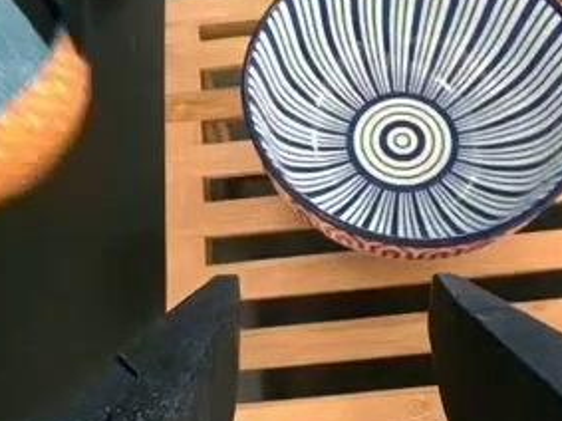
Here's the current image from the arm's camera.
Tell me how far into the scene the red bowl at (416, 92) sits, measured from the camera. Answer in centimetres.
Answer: 25.7 centimetres
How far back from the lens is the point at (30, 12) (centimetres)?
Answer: 25.4 centimetres
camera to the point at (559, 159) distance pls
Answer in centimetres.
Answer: 20.6 centimetres
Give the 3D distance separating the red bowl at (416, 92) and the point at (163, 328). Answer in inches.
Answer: 7.7 inches
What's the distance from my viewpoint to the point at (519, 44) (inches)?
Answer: 9.0 inches
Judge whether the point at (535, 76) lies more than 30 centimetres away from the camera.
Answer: no
